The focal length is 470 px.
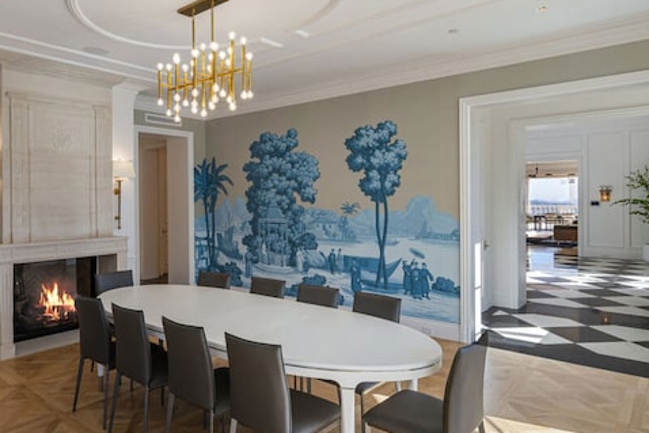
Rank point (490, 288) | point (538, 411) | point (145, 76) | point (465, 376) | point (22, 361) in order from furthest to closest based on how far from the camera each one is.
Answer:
point (490, 288), point (145, 76), point (22, 361), point (538, 411), point (465, 376)

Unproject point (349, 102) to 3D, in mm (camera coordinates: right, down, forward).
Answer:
(307, -1393, 5784)

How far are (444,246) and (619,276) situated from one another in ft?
18.5

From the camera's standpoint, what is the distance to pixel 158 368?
10.4 ft

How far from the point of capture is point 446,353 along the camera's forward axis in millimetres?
4671

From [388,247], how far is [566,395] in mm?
2397

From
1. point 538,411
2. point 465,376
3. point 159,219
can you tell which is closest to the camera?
point 465,376

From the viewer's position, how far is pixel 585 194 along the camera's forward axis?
11.4m

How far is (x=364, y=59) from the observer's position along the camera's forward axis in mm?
4880

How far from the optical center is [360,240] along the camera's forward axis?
5781 mm

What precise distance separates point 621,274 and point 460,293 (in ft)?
18.8

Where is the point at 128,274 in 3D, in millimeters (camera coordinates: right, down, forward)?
(-1925, 572, 4651)

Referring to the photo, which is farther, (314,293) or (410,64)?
(410,64)

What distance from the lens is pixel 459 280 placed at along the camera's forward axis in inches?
197

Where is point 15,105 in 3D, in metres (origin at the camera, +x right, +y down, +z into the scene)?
(-3.07, -1.11, 4.69)

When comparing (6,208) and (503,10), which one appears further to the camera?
(6,208)

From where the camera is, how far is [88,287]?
550 cm

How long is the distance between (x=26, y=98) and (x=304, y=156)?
3166mm

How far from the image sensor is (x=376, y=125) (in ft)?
18.2

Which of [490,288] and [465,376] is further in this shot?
[490,288]

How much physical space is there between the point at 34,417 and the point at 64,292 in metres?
2.21

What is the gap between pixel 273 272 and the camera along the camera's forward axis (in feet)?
22.1

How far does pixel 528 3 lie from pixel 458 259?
2520mm
